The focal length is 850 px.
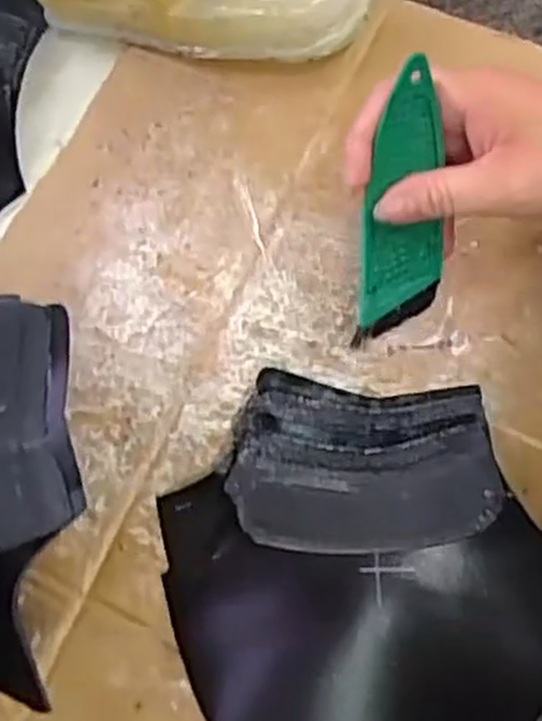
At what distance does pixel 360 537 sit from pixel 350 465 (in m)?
0.04

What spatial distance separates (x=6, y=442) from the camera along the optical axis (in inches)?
14.22

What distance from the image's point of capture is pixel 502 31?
0.47m

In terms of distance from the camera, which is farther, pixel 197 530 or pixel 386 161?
pixel 197 530

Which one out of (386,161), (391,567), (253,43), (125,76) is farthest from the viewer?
(125,76)

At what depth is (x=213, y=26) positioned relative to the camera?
17.68 inches

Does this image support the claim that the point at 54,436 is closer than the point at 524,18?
Yes

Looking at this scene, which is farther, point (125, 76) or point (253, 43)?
point (125, 76)

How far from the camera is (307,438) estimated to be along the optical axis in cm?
41.6

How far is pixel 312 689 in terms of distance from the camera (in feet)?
1.25

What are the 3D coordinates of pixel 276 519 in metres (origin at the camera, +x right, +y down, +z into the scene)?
(0.004, 0.068, 0.395)

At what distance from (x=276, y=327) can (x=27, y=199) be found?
0.17 m

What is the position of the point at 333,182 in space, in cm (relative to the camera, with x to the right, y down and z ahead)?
(3.4, -9.8, 45.4)

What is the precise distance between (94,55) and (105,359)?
0.678 ft

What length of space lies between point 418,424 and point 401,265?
0.08 metres

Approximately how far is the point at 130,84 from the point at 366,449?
25.6cm

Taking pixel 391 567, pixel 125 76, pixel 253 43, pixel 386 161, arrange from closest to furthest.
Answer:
1. pixel 386 161
2. pixel 391 567
3. pixel 253 43
4. pixel 125 76

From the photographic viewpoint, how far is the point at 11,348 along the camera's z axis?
0.39 metres

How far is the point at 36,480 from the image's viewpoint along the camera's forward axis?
1.133 feet

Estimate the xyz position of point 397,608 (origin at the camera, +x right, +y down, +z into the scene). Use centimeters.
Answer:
(5.7, 10.7, 39.6)

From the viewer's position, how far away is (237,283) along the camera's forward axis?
1.481 ft

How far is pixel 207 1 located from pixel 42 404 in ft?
0.74

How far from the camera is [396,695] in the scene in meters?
0.38
